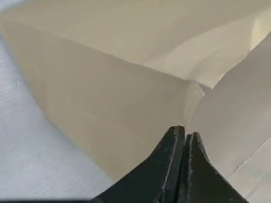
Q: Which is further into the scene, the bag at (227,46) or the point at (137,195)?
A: the bag at (227,46)
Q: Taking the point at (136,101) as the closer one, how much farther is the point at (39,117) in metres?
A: about 0.204 metres
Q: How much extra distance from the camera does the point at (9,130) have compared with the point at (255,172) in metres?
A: about 0.098 metres
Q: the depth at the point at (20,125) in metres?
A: about 0.379 metres
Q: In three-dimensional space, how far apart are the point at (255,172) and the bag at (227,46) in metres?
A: about 0.167 metres
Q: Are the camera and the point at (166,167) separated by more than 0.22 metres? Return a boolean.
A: false
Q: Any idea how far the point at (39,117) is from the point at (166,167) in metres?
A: about 0.301 metres
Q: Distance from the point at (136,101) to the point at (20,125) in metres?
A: about 0.228 metres
